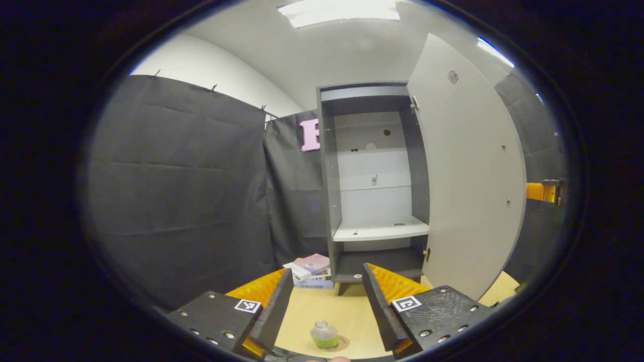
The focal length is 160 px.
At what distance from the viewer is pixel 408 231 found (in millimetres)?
517

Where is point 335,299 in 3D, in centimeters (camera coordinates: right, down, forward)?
(6.8, 61.6, 56.0)

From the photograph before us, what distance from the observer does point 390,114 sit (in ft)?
2.640

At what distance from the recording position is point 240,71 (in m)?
1.423

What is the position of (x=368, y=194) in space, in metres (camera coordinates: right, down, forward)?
(0.246, 0.069, 0.820)

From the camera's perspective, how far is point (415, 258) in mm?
607

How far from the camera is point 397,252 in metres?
0.723

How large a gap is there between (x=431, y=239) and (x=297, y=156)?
3.845ft

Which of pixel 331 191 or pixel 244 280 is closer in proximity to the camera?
pixel 331 191

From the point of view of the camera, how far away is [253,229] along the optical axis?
1112 millimetres

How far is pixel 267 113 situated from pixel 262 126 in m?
0.234

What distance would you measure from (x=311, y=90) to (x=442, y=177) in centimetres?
287.6

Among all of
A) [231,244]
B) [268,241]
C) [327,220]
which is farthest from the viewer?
[268,241]

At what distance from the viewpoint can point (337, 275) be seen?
0.584 m

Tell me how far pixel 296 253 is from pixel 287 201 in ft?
1.652

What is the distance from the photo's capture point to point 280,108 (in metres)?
2.268

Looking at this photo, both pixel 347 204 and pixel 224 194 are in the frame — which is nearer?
pixel 347 204

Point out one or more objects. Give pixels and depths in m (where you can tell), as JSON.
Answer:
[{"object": "pale shelf", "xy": [381, 231], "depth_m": 0.571}, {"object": "coaster", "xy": [342, 343]}]
